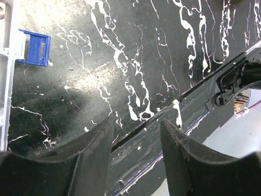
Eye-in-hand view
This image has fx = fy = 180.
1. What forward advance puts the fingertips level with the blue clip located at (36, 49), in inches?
1.8
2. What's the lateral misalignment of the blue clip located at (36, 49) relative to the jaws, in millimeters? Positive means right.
-84
